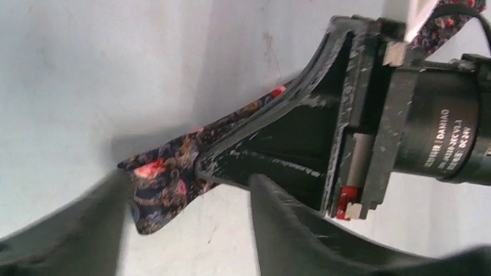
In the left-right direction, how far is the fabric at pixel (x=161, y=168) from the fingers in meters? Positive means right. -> -0.015
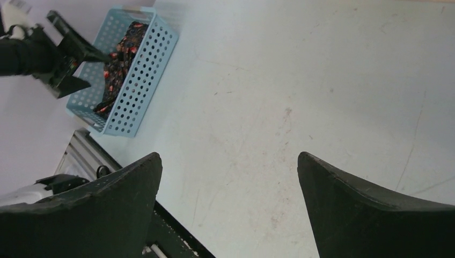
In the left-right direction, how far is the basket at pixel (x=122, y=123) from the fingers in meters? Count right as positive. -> -0.234
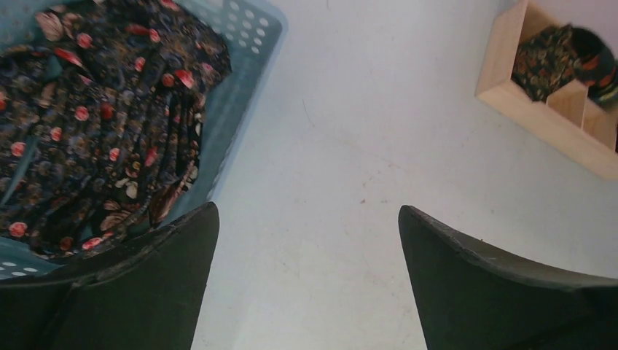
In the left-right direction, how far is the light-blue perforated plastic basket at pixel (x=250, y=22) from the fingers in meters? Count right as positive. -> -0.055
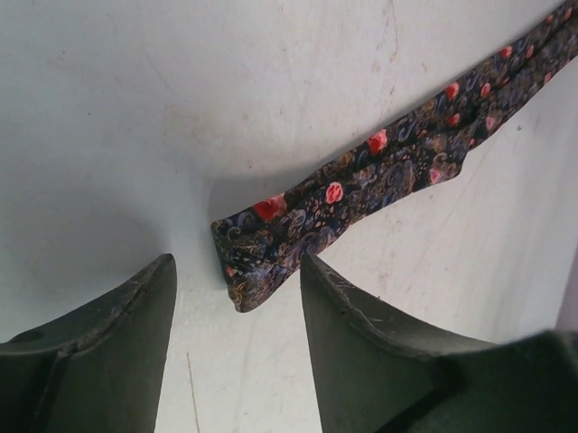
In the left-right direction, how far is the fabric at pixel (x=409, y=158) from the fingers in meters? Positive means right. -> 0.107
